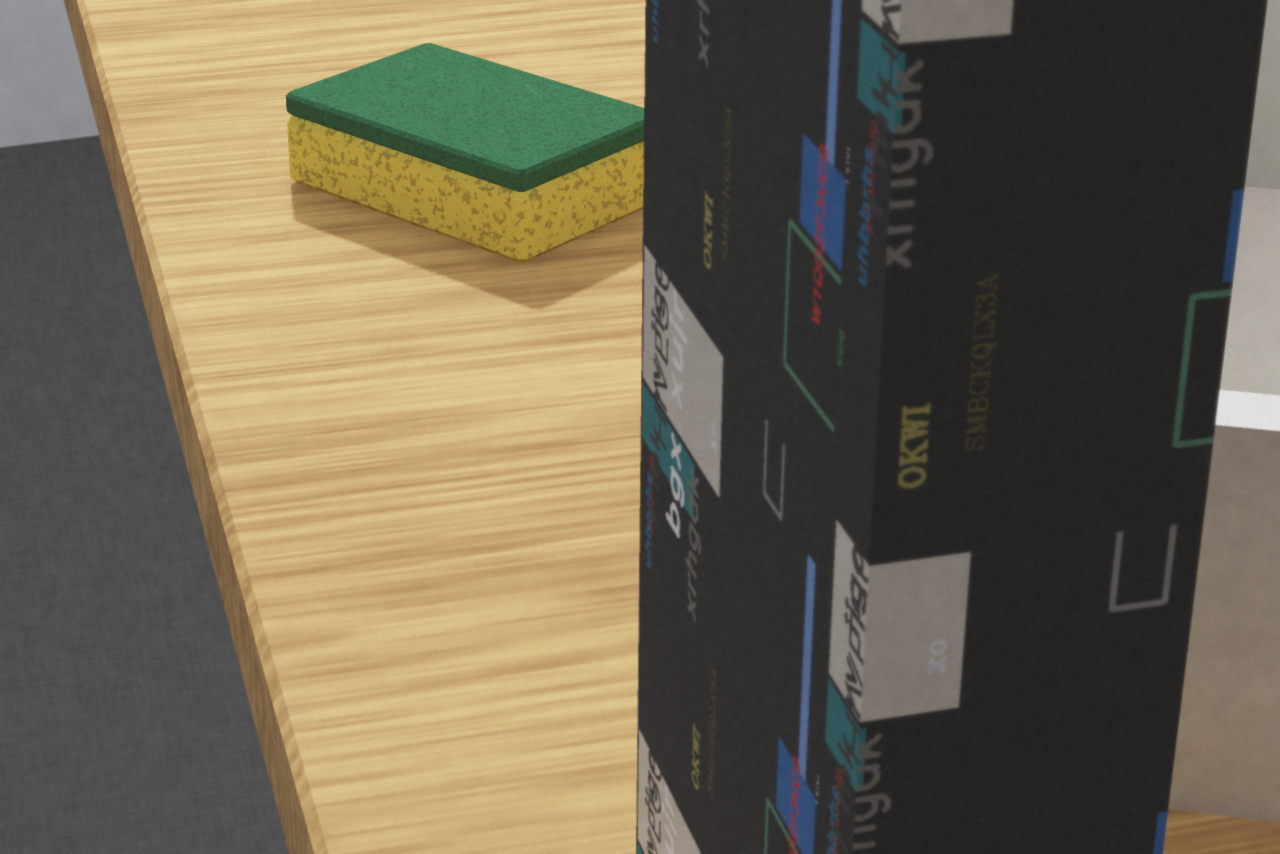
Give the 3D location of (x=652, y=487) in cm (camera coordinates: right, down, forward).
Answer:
(0.2, 0.9, 38.7)

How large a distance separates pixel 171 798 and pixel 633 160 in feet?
4.321

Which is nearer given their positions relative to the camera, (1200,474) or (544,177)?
(1200,474)

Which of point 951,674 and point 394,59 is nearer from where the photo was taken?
point 951,674

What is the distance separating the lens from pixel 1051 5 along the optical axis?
0.888 ft

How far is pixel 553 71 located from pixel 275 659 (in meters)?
0.329

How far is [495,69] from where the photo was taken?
717 millimetres

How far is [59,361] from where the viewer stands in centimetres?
254.6

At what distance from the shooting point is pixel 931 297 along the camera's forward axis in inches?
11.12

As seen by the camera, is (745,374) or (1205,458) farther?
(745,374)

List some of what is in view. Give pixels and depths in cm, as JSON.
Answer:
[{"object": "sponge", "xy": [470, 149], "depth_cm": 66.4}]

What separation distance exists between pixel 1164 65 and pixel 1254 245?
40.8 cm

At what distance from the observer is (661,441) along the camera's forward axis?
379mm

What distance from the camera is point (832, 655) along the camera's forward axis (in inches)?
12.31

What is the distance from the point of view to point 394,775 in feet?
1.534

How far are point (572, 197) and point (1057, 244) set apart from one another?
1.288ft

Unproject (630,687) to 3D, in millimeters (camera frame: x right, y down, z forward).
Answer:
(-2, 48, 494)

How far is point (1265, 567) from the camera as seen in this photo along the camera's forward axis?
1.431 ft
